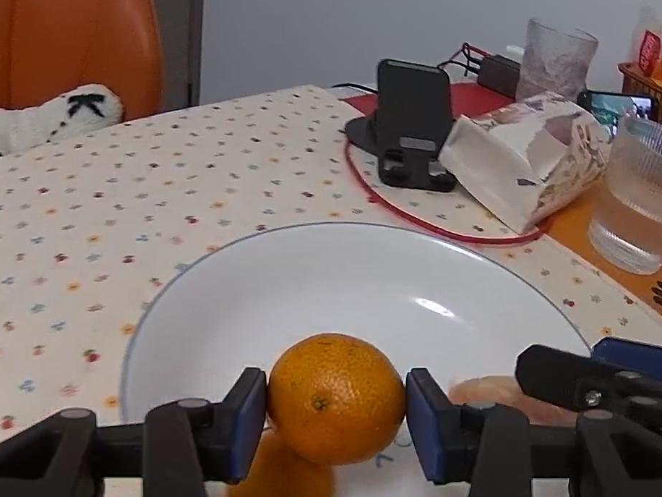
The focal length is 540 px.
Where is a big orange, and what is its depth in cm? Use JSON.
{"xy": [334, 391], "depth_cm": 14.1}
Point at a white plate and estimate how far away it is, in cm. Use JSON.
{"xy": [438, 306], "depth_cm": 28.4}
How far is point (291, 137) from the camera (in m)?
0.465
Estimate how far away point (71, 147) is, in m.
0.411
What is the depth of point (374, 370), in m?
0.148
